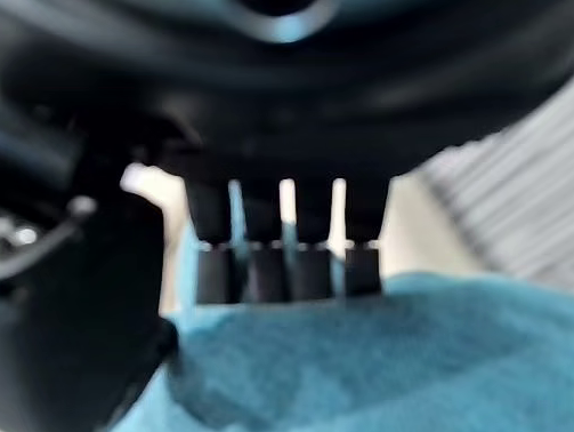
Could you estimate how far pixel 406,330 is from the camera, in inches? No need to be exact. 5
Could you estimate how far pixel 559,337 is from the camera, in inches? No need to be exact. 5
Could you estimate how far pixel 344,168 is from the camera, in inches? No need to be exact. 3
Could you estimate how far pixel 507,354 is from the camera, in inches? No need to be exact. 5
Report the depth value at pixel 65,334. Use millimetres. 65
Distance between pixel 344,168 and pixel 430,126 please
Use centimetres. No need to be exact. 2
